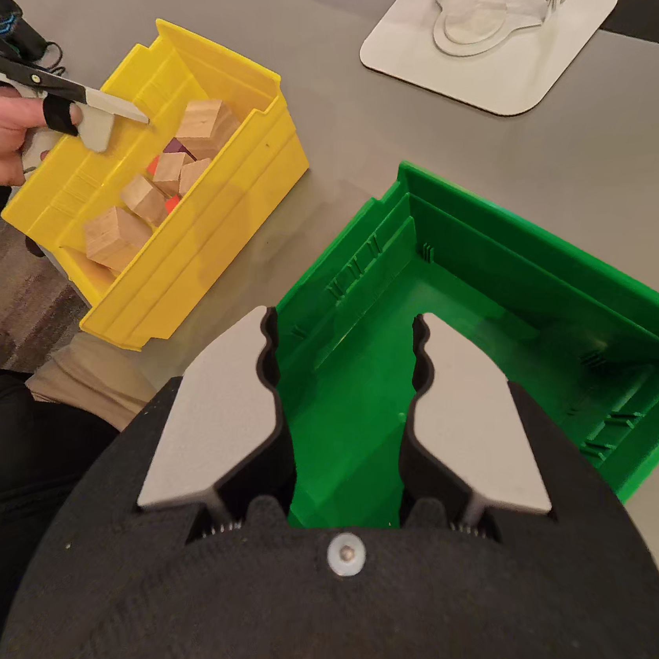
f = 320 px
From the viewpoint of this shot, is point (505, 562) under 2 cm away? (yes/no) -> no
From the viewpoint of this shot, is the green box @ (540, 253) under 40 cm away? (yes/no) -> yes
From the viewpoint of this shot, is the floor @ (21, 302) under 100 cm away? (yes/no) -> no
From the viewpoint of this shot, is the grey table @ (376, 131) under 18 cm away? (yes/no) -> no
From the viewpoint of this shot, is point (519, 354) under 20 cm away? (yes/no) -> no
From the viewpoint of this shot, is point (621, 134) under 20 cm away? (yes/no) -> no
